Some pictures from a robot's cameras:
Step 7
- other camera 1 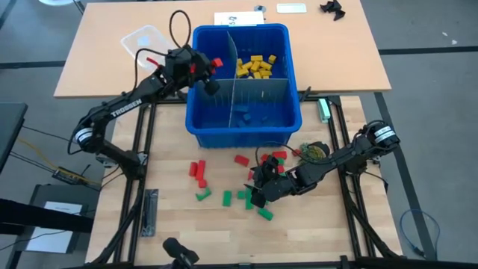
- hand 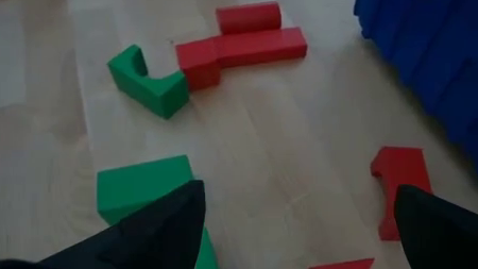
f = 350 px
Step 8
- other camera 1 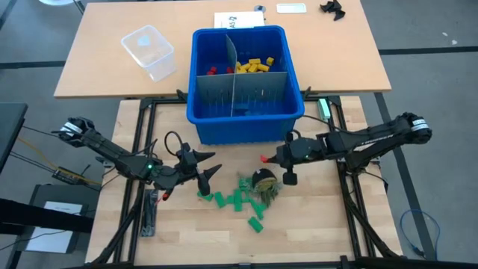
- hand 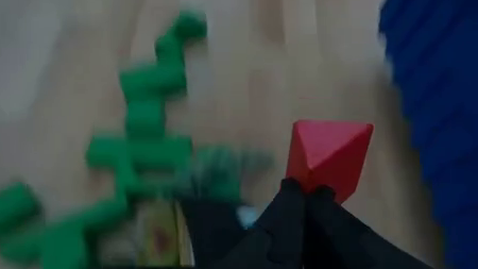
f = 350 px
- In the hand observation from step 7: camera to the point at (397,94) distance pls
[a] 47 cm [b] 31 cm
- b
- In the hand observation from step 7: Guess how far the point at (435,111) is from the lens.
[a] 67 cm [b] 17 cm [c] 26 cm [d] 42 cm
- c
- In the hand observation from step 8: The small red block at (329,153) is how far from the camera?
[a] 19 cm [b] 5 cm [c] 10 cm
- c
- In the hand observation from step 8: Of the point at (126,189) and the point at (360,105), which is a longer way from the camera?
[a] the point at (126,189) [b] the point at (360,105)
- b
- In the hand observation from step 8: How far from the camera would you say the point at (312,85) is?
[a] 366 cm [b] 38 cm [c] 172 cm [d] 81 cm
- b
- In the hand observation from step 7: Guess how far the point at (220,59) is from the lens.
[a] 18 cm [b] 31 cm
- b
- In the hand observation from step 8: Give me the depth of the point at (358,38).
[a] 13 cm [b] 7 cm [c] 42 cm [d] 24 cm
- c
